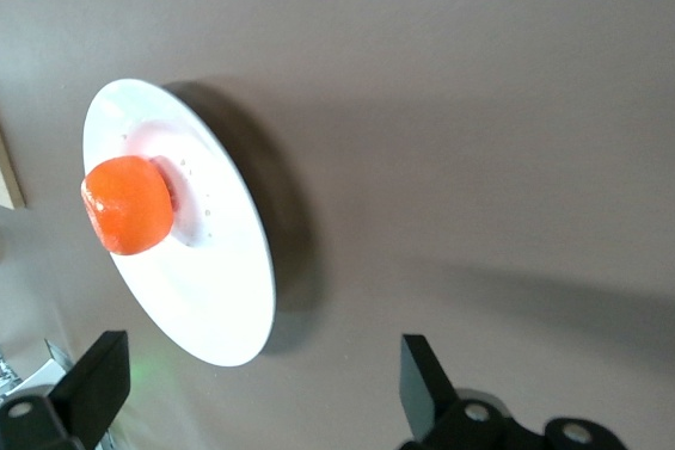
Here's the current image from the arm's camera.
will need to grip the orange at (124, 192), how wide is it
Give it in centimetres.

5.4 cm wide.

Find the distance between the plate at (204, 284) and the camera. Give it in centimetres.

The depth is 35.1 cm.

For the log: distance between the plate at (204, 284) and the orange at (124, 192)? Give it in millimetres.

It's about 93 mm.

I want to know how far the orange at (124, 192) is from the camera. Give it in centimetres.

Approximately 31.2 cm.

